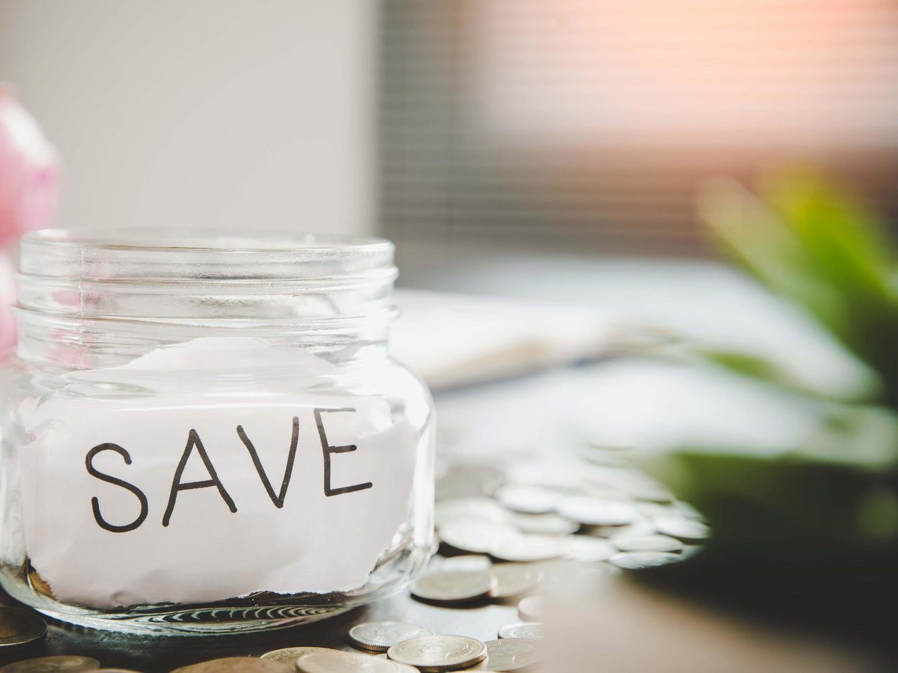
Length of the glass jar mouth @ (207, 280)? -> The actual length of the glass jar mouth @ (207, 280) is close to 7.8cm.
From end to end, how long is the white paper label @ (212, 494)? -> Judging from the image, the white paper label @ (212, 494) is about 7.7cm long.
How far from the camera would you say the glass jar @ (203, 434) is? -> The camera sees the glass jar @ (203, 434) at a depth of 29.9cm.
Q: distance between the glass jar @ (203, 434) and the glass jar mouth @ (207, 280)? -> The straight-line distance between the glass jar @ (203, 434) and the glass jar mouth @ (207, 280) is 3.3cm.
